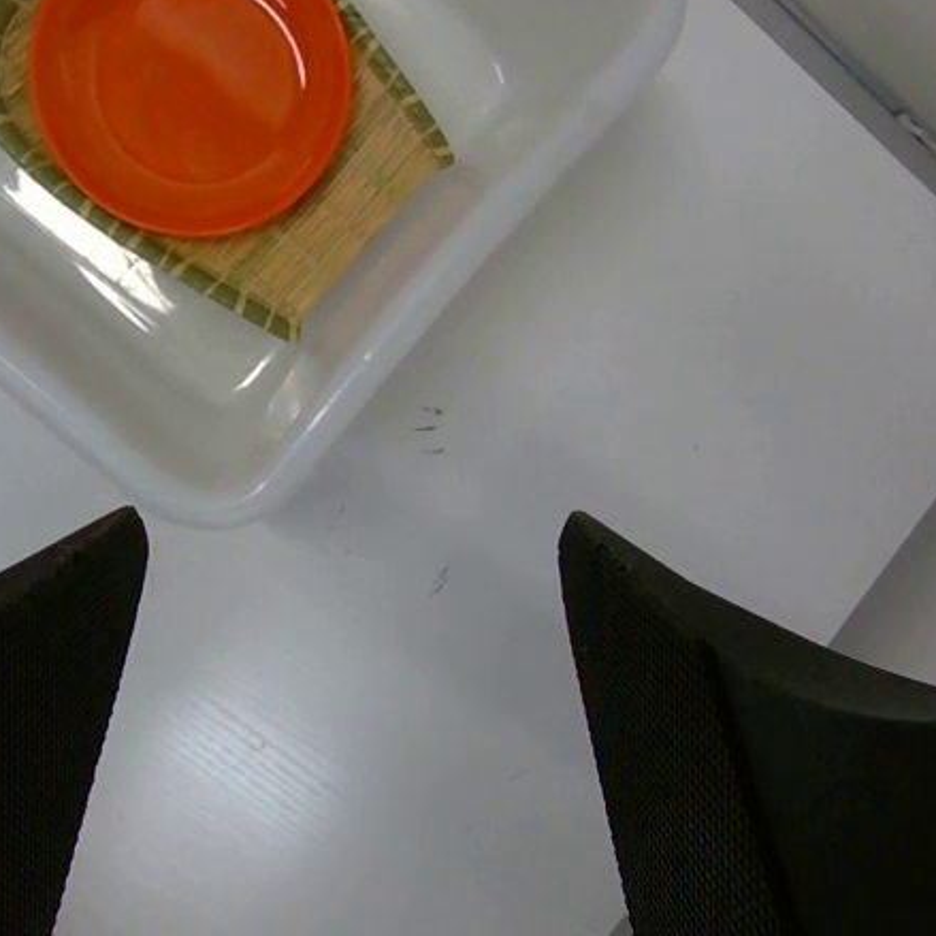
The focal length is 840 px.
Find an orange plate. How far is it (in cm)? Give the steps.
Pixel: (190, 50)
Opposite edges: (33, 74), (350, 74)
Span in the image = 350 - 33 = 317 px
Physical span ≈ 14.9 cm
Distance = focal length * physical span / span in the image = 840 * 14.9 / 317 = 39.5 cm
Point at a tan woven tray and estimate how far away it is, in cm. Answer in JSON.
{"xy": [271, 273], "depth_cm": 42.2}
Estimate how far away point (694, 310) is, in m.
0.491
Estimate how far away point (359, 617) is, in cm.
47.8
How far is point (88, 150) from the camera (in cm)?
39.9
